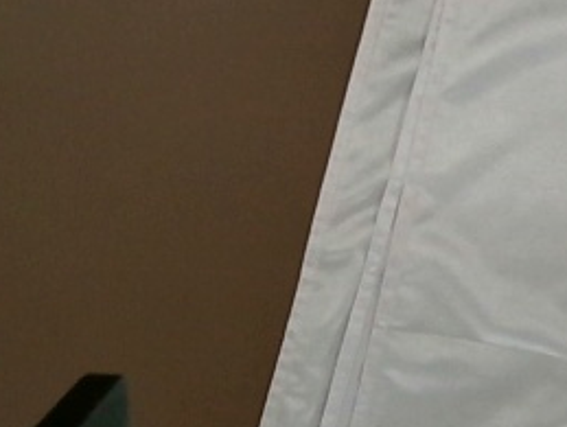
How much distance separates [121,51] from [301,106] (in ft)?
0.406

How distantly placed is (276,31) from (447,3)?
0.115m

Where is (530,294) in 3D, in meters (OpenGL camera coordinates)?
(0.172, -0.057, -0.582)

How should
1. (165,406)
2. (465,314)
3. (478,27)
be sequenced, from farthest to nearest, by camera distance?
(165,406) > (465,314) > (478,27)

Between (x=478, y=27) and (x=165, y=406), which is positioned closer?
(x=478, y=27)

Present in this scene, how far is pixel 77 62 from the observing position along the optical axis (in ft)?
1.920

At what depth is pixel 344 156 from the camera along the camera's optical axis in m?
0.576

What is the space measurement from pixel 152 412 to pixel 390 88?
0.928ft

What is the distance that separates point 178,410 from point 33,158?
0.201m

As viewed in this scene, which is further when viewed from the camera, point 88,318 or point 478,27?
point 88,318

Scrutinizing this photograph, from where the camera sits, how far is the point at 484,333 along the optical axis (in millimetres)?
593

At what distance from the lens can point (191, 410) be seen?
0.636 meters

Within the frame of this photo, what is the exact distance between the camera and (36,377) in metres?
0.643

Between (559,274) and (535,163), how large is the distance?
0.081 m

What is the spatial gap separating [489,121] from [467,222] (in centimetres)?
7.1

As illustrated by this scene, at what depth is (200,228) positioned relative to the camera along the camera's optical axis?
60.3cm

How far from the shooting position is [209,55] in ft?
1.880

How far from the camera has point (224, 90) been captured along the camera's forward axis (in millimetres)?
577

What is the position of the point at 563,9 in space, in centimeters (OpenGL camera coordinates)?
(18.5, 13.4, -53.2)

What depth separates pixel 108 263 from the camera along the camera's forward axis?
617 millimetres

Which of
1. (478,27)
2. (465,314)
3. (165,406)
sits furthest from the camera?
(165,406)

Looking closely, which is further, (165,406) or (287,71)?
(165,406)

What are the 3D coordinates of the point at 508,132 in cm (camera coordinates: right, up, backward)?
(15.2, 5.4, -55.7)
